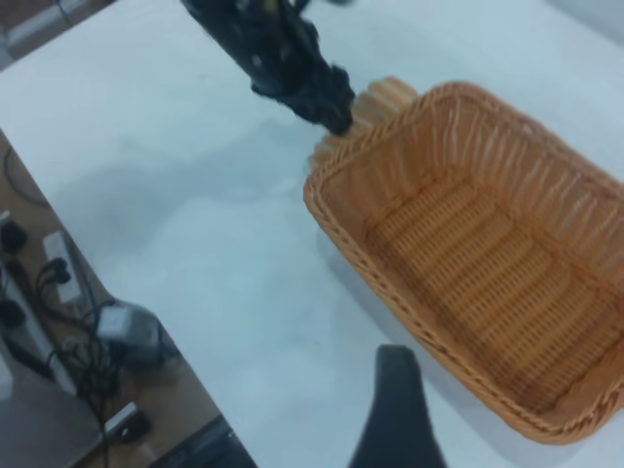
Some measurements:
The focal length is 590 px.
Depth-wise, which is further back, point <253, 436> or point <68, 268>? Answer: It's point <68, 268>.
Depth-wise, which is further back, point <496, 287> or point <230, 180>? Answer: It's point <230, 180>.
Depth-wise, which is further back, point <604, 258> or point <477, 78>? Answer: It's point <477, 78>.
